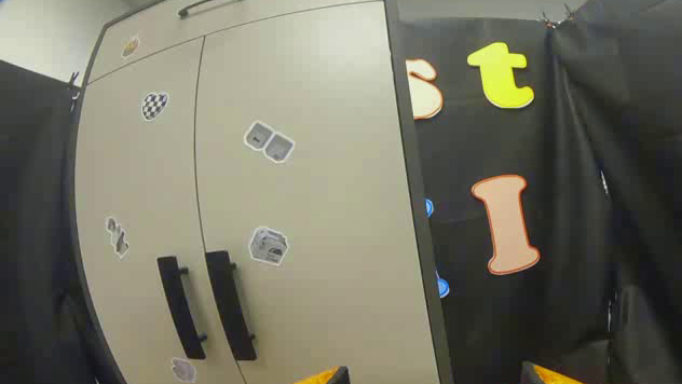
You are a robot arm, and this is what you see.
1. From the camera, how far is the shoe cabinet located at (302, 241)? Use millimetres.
366 millimetres.
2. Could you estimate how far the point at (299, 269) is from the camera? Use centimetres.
36.4 centimetres.
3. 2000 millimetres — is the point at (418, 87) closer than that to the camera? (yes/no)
Yes.
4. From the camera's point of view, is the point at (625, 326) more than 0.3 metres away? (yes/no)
Yes.
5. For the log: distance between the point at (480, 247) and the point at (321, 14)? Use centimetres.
78.9 centimetres.
